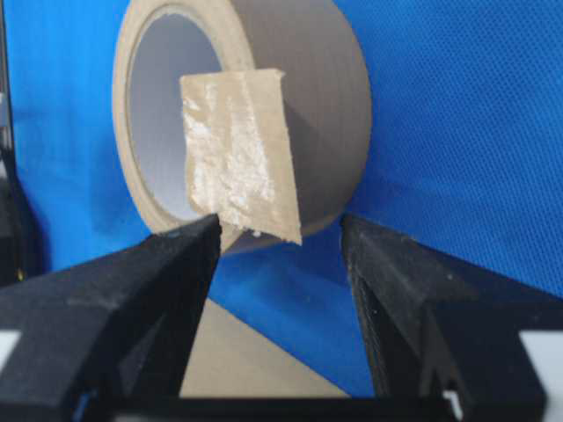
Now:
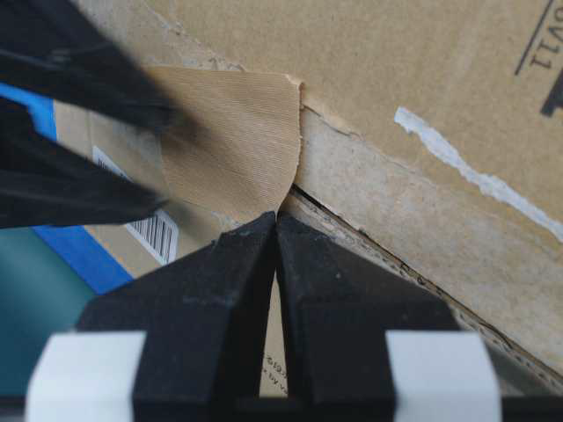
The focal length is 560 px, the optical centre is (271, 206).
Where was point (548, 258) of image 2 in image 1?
out of view
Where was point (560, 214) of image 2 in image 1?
out of view
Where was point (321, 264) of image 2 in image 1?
on the gripper
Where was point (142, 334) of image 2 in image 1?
on the gripper
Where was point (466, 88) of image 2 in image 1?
out of view
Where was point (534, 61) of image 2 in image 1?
out of view
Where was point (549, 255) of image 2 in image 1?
out of view
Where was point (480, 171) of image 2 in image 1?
out of view
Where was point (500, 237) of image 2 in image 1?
out of view
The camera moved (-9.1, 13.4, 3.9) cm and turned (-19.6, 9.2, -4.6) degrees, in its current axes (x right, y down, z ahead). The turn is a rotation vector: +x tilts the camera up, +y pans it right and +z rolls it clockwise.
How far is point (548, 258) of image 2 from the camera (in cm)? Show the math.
Same point in image 1: out of view, so can't triangulate
Estimated depth ~ 10.6 cm
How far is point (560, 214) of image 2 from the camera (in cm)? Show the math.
Same point in image 1: out of view, so can't triangulate
Estimated depth ~ 10.2 cm
